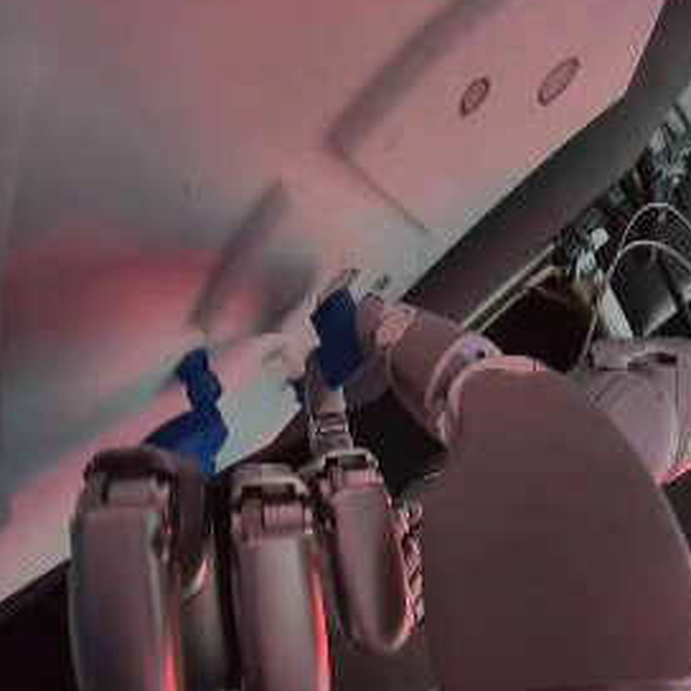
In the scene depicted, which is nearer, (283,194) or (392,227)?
(283,194)

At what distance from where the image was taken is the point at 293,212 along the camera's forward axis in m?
0.102

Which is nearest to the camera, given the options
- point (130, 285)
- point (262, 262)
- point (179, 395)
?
point (130, 285)

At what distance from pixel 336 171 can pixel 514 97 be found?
71 millimetres

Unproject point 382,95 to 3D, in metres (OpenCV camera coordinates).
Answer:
(0.008, -0.055, 0.086)

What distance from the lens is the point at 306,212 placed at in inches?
4.20

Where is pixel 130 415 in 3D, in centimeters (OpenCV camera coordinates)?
(-8.7, 1.8, 12.4)

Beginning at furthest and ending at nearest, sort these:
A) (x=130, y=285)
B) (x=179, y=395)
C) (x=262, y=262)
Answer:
1. (x=179, y=395)
2. (x=262, y=262)
3. (x=130, y=285)

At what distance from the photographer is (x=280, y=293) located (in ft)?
0.427

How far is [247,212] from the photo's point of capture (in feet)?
0.313

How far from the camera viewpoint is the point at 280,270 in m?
0.119

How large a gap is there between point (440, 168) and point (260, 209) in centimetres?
7.1

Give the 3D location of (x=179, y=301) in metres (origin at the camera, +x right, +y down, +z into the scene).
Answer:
(-0.052, -0.012, 0.103)

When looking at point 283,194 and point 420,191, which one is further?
point 420,191

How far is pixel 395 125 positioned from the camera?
0.304 feet

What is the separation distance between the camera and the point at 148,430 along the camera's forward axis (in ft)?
0.470

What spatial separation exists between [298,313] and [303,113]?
8.0 centimetres

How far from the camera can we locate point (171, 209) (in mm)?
77

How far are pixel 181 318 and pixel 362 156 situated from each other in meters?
0.069

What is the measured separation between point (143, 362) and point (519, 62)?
0.480ft

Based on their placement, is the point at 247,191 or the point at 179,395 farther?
the point at 179,395

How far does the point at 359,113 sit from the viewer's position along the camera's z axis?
0.089 m

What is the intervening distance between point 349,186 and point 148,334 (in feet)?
0.243
